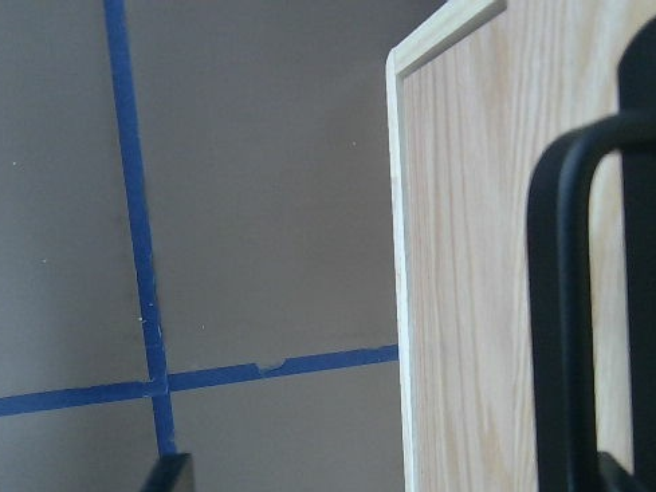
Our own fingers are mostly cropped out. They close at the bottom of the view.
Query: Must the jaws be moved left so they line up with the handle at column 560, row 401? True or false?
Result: false
